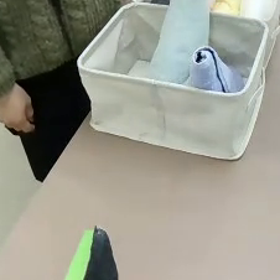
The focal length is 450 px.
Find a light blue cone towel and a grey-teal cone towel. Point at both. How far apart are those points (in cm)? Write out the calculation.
Light blue cone towel: pixel (213, 67), depth ~ 64.2 cm
Grey-teal cone towel: pixel (183, 20), depth ~ 72.0 cm
Gap across the image ~ 9.3 cm
Depth gap = 72.0 - 64.2 = 7.8 cm
Distance = sqrt(gap across the image**2 + depth gap**2) = sqrt(9.3**2 + 7.8**2) = 12.1 cm
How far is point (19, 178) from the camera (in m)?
1.802
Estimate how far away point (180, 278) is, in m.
0.573
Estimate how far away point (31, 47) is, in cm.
81.9
